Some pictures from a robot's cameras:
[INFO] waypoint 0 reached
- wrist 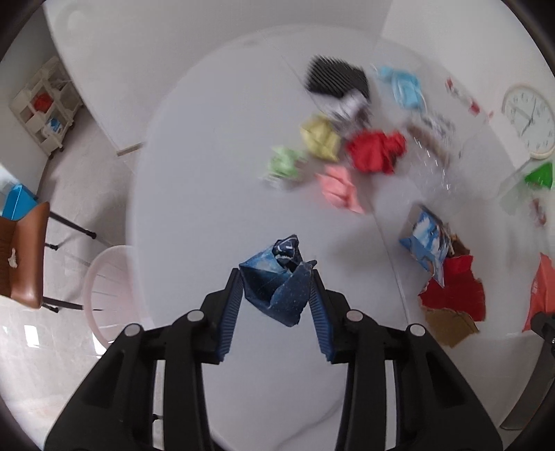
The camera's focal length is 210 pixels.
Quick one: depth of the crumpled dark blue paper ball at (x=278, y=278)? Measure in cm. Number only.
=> 10.2
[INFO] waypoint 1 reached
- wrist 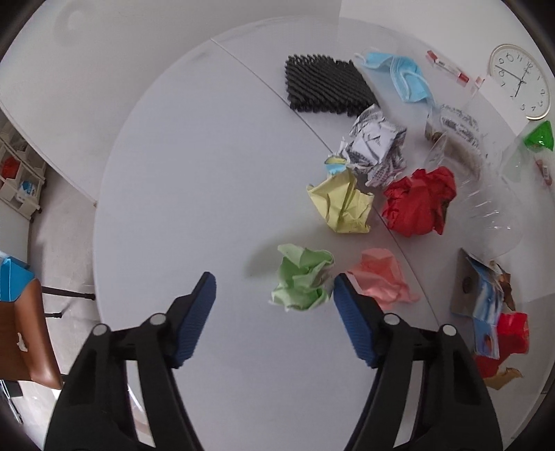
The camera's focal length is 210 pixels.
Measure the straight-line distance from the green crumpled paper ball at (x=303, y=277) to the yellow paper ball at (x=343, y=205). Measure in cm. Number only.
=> 5.8
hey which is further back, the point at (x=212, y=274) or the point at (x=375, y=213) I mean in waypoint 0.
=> point at (x=375, y=213)
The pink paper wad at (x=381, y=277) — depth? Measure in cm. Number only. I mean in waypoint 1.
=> 11.7
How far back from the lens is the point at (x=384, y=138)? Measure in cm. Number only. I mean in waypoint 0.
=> 19.3
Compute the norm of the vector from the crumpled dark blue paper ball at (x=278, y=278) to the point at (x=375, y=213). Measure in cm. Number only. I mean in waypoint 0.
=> 15.5
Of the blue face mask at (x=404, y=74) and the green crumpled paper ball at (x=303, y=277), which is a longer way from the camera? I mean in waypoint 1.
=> blue face mask
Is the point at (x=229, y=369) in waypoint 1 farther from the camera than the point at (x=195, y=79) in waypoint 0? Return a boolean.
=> false
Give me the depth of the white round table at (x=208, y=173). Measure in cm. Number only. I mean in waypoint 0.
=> 21.2
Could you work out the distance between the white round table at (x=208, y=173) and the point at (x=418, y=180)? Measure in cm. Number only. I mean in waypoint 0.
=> 26.1
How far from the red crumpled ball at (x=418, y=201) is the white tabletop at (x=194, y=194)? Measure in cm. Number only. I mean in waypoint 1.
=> 16.9
